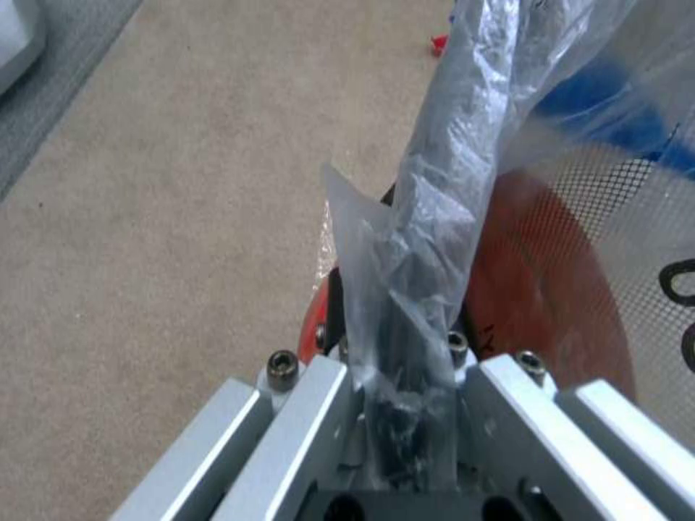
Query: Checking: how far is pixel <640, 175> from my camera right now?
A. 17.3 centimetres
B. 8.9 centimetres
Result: A.
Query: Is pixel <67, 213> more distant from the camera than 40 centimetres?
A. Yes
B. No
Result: A.
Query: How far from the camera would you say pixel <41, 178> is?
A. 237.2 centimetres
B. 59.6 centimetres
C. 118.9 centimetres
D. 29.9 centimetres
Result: B.
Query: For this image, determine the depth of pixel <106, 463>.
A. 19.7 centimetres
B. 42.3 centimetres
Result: B.
